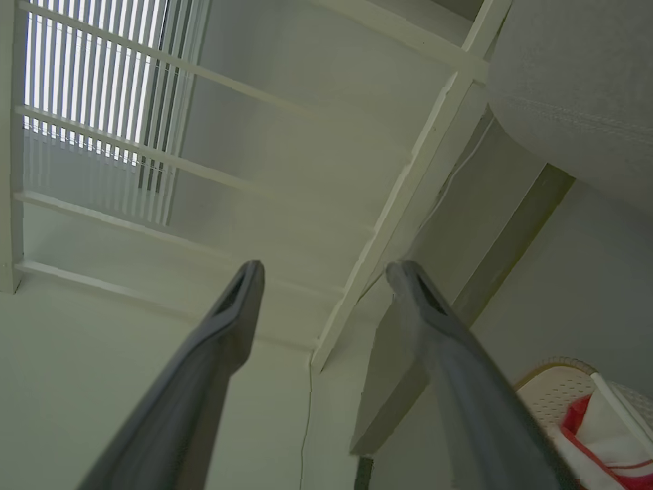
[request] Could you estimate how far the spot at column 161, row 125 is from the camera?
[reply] 805 millimetres.
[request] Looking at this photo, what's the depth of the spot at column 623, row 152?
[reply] 229 millimetres.
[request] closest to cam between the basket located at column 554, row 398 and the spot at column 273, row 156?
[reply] The basket located at column 554, row 398.
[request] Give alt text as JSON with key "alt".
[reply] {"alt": "Tilted view past two grey gripper fingers of a pale room with white beams and a slatted window blind"}
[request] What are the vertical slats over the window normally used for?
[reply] Blocking or controlling light.
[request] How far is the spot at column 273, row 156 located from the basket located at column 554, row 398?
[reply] 837 millimetres.
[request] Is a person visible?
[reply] No, nobody is visible.
